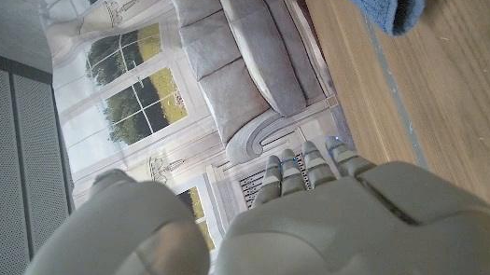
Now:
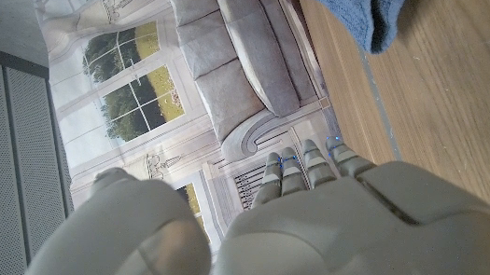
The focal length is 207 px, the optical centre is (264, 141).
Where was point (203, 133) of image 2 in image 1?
[207, 135]
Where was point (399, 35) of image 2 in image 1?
[424, 14]
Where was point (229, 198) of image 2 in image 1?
[234, 201]
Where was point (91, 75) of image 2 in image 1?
[94, 78]
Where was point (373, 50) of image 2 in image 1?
[395, 32]
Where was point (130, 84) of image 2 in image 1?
[132, 86]
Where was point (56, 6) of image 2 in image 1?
[60, 11]
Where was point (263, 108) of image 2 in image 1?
[268, 108]
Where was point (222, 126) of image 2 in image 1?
[226, 127]
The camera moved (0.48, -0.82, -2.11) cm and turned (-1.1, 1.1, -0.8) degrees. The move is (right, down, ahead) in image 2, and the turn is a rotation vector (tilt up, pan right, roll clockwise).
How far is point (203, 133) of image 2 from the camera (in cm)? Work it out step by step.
Match in image 1: (207, 135)
Lens distortion: small
With the camera's turn undone = (207, 135) rotated by (1.1, -1.1, 0.8) degrees = (203, 130)
Disparity in y = 130 − 133 = -3 px, too small to triangulate
Depth ≈ 61.4 cm
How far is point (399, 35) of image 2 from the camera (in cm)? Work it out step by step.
Match in image 1: (424, 14)
Lens distortion: small, but non-square pixels can throw off triangulation
Depth ≈ 21.5 cm
